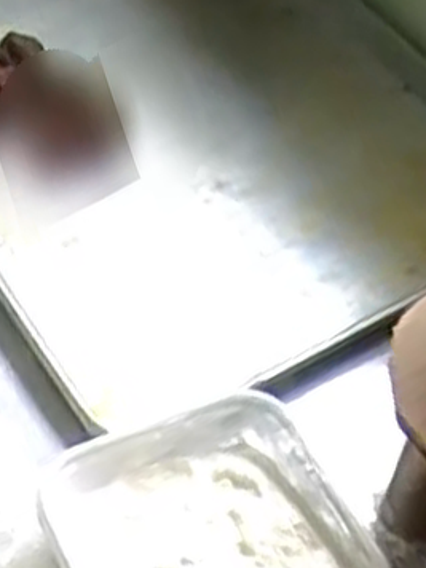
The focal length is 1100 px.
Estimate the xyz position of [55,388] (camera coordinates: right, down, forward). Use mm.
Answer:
(-102, 67, 704)

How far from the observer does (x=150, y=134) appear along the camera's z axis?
2.740 feet

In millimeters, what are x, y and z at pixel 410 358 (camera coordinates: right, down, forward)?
(64, 24, 365)

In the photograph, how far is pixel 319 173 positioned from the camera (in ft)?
2.875

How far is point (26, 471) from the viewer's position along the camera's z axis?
26.29 inches

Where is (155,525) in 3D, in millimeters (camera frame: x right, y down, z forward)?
(-33, 139, 637)

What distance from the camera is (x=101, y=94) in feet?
2.756

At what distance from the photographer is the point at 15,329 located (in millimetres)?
743

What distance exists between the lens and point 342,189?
0.864 m

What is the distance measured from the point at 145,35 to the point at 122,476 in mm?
435

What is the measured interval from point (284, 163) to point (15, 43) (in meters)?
0.239

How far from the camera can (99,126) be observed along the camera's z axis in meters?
0.827

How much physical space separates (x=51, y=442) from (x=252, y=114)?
359mm

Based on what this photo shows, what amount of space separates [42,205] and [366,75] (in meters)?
0.309

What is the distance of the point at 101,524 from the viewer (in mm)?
625

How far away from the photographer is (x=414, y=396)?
1.171ft

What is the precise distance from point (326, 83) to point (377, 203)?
0.143 meters

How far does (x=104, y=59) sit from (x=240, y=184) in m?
0.149
